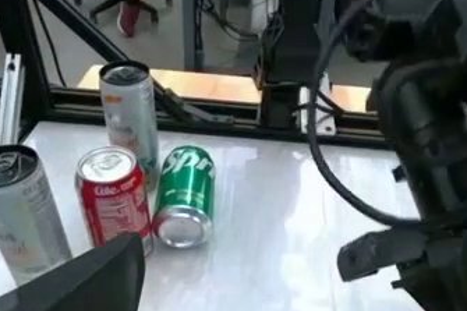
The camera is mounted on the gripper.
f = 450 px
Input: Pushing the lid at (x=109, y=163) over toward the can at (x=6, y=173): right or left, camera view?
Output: left
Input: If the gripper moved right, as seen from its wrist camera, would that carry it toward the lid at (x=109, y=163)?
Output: no
